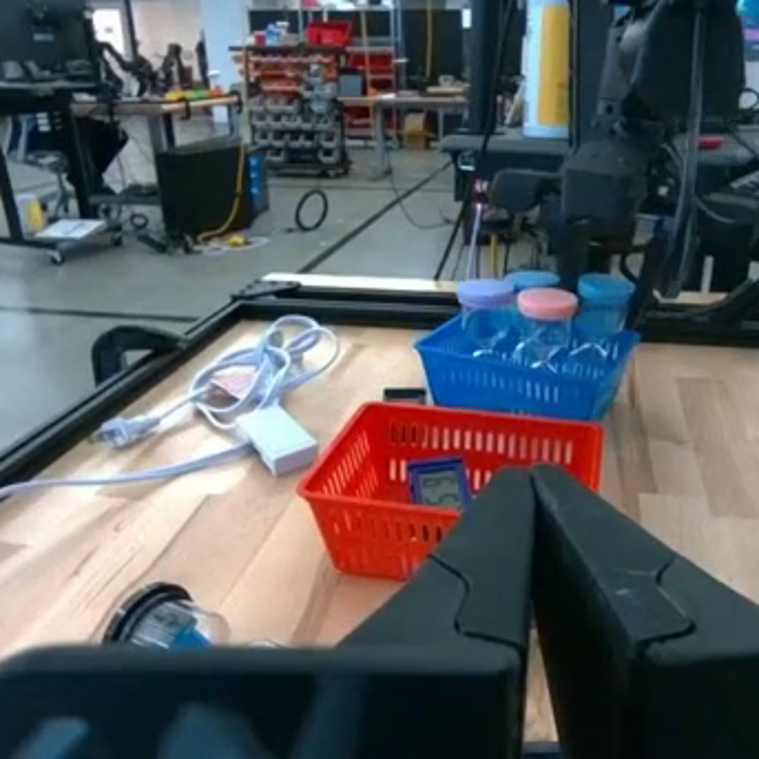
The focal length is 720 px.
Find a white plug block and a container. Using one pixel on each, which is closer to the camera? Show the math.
White plug block: pixel (288, 450), depth ≈ 49.1 cm
Container: pixel (485, 295), depth ≈ 54.1 cm
Compare the depths: 49.1 < 54.1
Answer: white plug block
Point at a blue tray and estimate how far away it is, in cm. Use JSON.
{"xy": [485, 383], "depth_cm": 54.3}
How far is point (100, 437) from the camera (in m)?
0.534
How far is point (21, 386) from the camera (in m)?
2.628
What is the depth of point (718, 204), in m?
0.470
